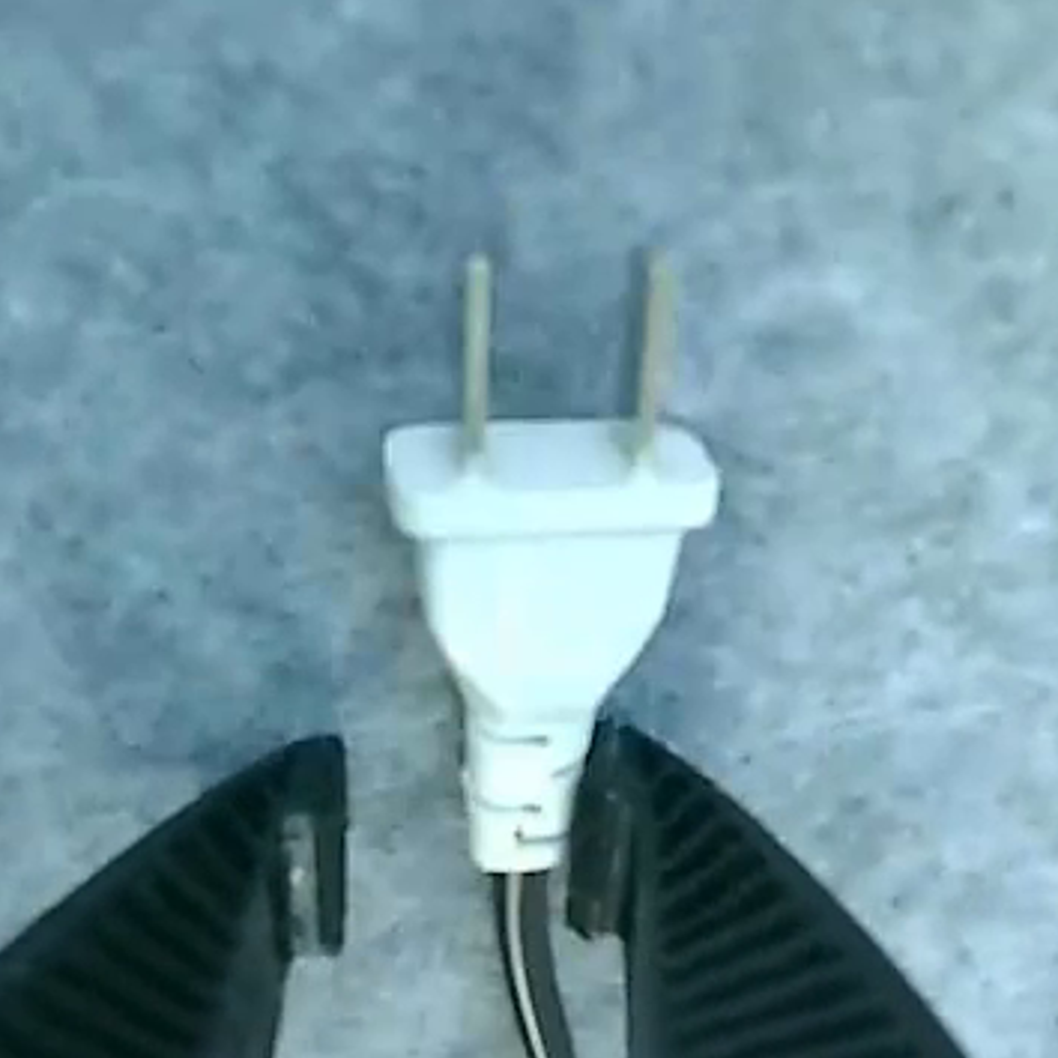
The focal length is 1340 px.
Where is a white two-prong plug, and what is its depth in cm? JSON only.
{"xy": [542, 524], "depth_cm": 9.2}
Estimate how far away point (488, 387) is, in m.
0.10
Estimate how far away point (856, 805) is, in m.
0.12
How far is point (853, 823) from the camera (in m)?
0.12
